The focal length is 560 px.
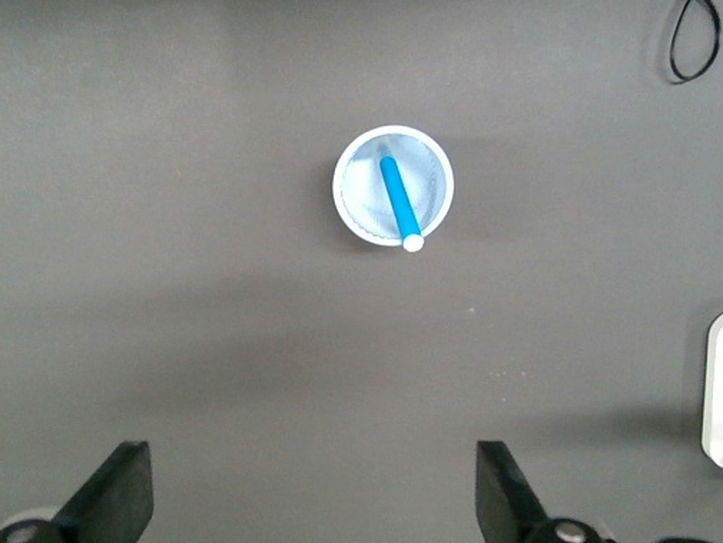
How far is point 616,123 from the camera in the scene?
1.639 feet

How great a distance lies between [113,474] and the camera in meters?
0.128

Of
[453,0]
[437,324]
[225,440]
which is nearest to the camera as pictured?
[453,0]

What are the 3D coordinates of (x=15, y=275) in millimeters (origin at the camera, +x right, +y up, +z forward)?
(-352, -4, 545)

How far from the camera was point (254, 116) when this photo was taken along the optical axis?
0.501m

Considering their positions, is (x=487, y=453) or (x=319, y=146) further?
(x=319, y=146)

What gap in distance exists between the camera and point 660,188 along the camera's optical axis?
514mm

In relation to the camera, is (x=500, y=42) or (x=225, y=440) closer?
(x=500, y=42)

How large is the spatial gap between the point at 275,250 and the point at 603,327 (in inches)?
12.96

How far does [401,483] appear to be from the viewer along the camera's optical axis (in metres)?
0.602

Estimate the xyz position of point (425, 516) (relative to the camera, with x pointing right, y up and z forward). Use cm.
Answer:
(7.0, -26.9, 61.2)

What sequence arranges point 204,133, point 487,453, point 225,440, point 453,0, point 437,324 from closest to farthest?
point 487,453 → point 453,0 → point 204,133 → point 437,324 → point 225,440

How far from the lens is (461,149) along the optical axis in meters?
0.507

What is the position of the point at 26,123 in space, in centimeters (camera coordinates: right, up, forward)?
(-31.6, 13.9, 50.4)

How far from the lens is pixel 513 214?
522 mm

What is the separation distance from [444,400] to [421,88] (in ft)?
1.010

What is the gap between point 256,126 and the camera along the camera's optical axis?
503 mm

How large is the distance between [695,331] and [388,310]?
0.983 feet

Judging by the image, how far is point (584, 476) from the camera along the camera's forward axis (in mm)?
596

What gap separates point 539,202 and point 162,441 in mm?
460

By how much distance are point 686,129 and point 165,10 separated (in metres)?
0.474

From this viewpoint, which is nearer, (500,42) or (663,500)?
(500,42)

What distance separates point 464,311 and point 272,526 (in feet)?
1.070
